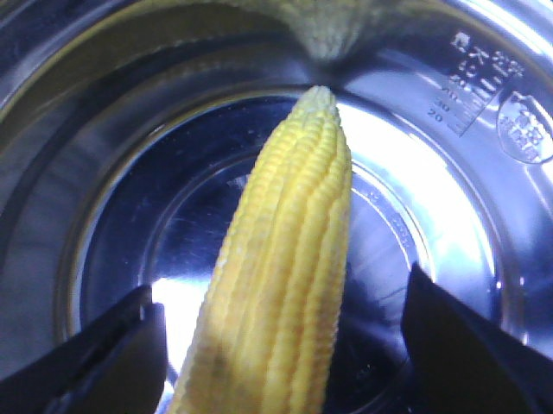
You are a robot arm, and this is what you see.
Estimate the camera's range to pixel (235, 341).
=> approximately 4.4 inches
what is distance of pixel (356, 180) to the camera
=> approximately 8.1 inches
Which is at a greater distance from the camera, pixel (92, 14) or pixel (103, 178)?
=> pixel (103, 178)
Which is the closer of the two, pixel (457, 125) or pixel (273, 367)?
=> pixel (273, 367)
